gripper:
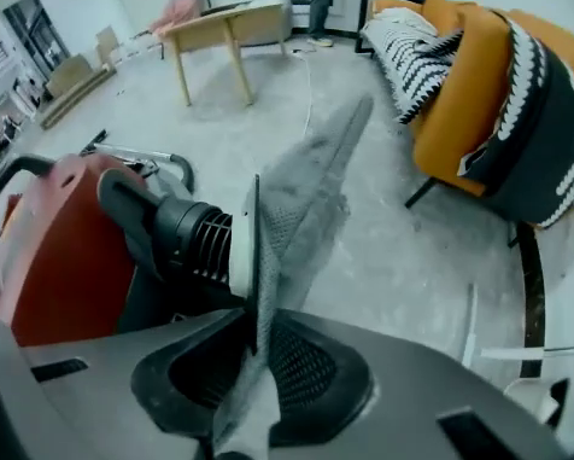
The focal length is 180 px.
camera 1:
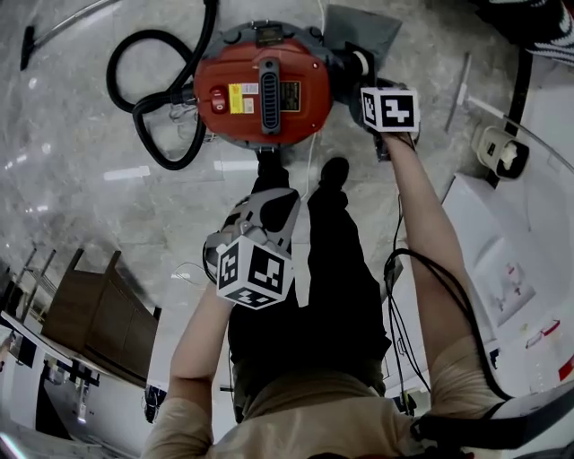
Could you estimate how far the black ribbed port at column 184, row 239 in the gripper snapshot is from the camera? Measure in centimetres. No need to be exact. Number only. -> 9
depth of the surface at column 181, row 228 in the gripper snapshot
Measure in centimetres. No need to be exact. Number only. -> 9
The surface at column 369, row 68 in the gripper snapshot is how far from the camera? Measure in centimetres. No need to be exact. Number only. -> 112
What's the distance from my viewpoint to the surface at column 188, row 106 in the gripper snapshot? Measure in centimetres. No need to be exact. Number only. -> 88
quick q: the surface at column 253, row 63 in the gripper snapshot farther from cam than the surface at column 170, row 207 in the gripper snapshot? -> yes
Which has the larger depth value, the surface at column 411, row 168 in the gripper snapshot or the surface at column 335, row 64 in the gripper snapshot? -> surface at column 335, row 64 in the gripper snapshot
